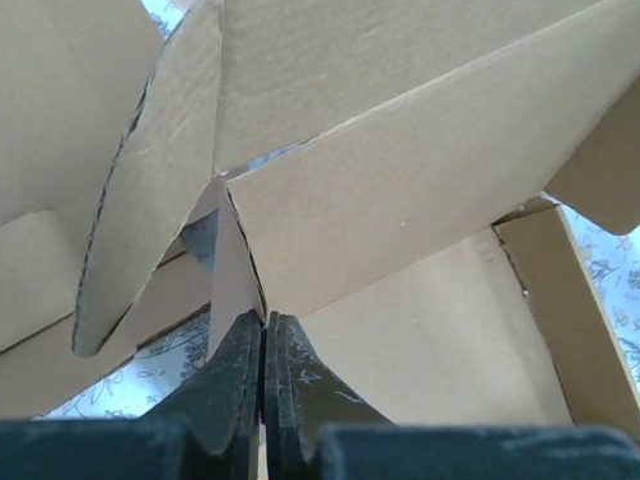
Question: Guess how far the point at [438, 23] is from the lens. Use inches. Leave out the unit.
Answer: 6.0

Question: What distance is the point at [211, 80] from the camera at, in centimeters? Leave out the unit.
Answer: 12.3

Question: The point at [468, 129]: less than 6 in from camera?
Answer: no

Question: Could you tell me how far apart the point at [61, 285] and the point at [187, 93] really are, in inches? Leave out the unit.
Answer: 9.0

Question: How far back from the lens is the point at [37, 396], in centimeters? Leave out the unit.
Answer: 27.4

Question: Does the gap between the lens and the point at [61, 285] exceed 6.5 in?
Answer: yes

